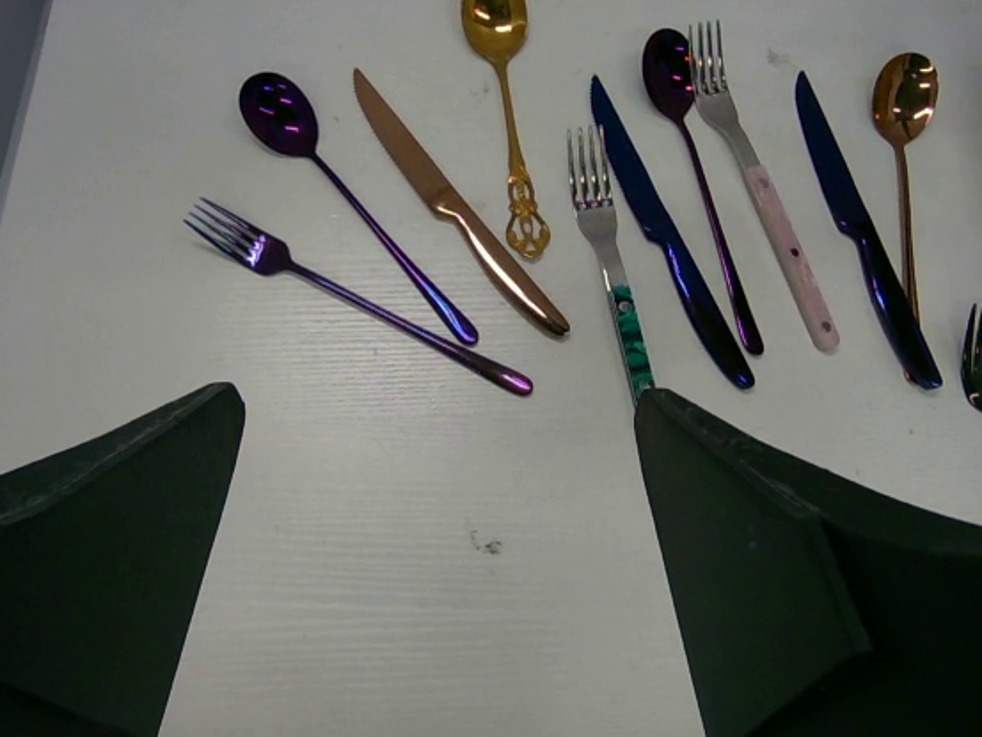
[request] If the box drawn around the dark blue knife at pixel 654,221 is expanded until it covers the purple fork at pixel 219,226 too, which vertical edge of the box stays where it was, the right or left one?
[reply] Right
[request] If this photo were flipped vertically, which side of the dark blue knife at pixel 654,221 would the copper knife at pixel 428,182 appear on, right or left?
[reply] Left
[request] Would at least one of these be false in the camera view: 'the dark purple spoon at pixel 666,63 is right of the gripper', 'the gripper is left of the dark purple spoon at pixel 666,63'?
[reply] No
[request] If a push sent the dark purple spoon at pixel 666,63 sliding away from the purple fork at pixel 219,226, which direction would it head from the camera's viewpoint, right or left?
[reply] Right
